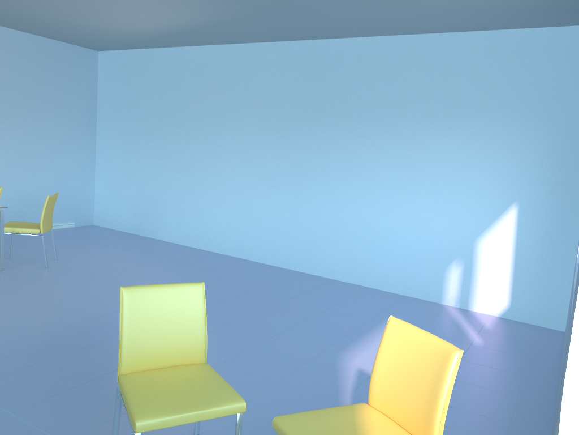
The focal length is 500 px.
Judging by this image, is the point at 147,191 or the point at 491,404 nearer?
the point at 491,404

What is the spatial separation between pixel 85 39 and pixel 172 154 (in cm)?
181

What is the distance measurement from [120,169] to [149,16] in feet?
8.64

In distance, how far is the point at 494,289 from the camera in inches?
172

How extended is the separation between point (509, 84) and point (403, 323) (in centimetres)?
340

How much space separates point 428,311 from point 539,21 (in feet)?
8.50

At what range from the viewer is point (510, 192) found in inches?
171

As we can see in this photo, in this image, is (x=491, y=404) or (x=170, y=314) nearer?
(x=170, y=314)

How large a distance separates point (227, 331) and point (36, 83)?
475 centimetres

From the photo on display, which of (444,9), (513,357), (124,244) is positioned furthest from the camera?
(124,244)

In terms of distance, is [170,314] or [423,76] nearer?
[170,314]

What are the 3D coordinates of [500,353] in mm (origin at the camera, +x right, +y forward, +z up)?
(1472, 3494, -948)

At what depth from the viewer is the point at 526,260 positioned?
426cm

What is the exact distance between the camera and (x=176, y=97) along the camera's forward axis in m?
6.34

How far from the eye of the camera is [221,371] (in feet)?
9.44

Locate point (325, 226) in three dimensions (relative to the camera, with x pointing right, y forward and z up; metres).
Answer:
(0.38, 5.27, -0.10)

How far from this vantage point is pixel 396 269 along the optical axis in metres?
4.86

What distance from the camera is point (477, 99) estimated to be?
454cm

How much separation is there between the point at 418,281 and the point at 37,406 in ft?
11.1

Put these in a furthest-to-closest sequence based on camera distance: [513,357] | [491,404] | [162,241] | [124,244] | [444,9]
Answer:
[162,241], [124,244], [444,9], [513,357], [491,404]

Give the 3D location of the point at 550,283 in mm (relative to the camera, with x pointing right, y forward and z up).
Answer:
(2164, 4158, -546)

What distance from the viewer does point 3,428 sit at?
7.11 feet

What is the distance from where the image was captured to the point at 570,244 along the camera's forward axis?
4106 millimetres
